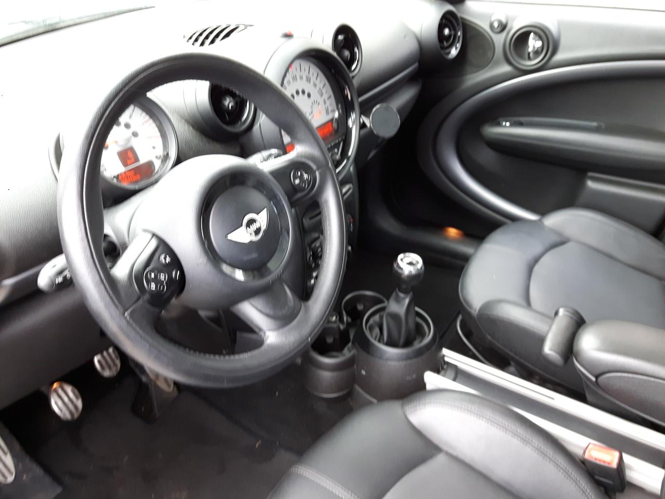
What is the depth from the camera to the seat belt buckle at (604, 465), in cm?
87.9
